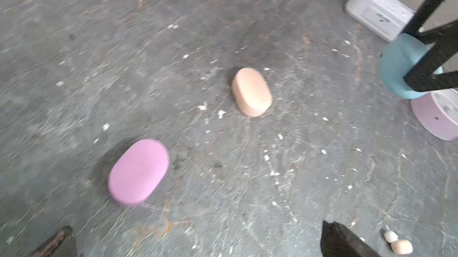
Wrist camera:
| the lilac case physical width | 4cm. |
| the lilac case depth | 23cm. |
